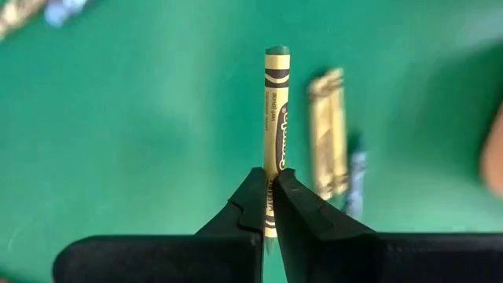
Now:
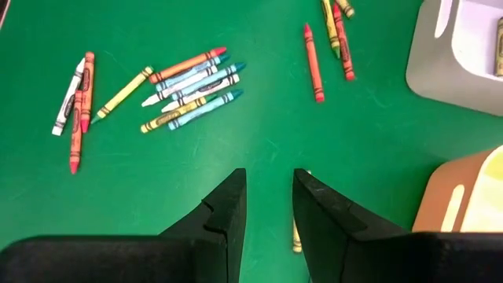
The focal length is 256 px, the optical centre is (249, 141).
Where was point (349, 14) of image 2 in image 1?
out of view
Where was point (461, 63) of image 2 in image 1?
out of view
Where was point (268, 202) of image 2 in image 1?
hidden
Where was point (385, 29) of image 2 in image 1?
out of view
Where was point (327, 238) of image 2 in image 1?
on the gripper
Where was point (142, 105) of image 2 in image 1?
out of view
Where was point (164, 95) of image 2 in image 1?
out of view
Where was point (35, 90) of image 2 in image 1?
out of view
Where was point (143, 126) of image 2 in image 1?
out of view
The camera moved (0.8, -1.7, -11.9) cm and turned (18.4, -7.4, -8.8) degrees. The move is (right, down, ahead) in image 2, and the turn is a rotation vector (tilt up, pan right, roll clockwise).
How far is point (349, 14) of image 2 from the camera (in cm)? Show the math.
Same point in image 1: out of view, so can't triangulate
Depth ≈ 28.9 cm
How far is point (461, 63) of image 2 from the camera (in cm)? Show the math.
Same point in image 1: out of view, so can't triangulate
Depth ≈ 20.2 cm
